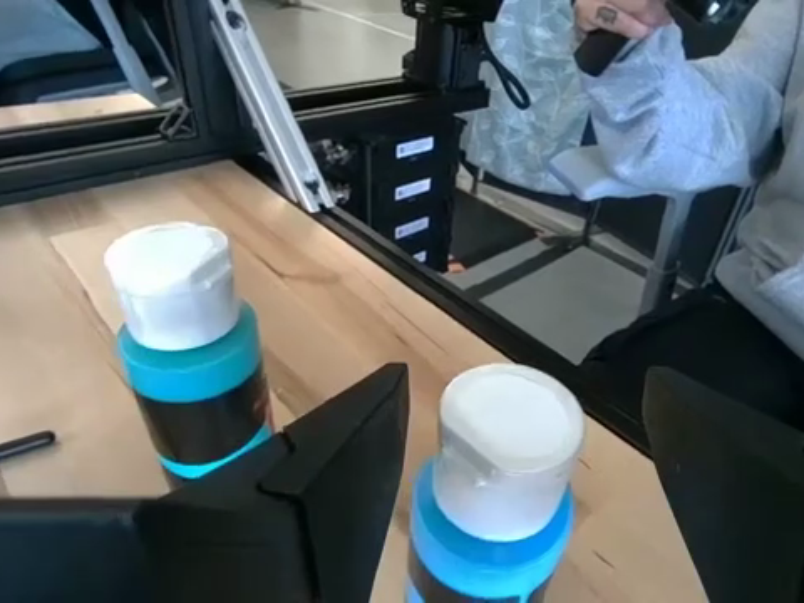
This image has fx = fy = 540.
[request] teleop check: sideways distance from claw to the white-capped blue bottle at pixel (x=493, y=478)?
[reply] 0.8 centimetres to the left
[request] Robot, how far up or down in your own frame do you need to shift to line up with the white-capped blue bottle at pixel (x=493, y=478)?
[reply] 0.4 centimetres down
